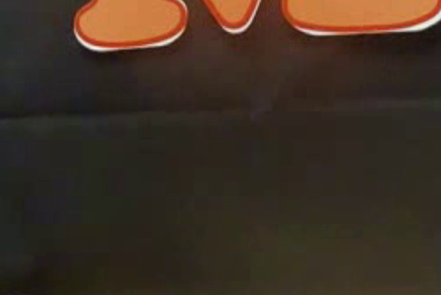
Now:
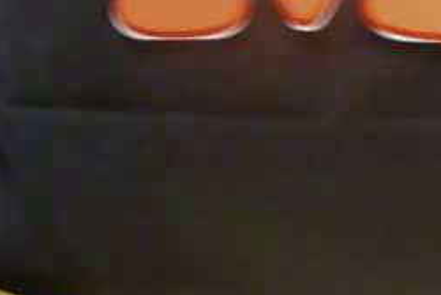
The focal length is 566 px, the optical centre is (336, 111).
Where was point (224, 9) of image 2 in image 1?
[166, 19]
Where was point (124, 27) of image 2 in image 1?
[83, 41]
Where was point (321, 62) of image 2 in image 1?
[252, 59]
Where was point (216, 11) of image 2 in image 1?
[159, 21]
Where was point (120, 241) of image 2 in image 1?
[92, 236]
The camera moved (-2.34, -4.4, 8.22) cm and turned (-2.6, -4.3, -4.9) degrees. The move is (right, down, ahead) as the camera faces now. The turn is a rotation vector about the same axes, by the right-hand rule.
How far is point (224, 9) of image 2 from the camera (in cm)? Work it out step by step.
Same point in image 1: (166, 19)
Lens distortion: too large to triangulate
Estimated depth ~ 51.2 cm
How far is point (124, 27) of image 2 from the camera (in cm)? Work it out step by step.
Same point in image 1: (83, 41)
Lens distortion: too large to triangulate
Estimated depth ~ 52.6 cm
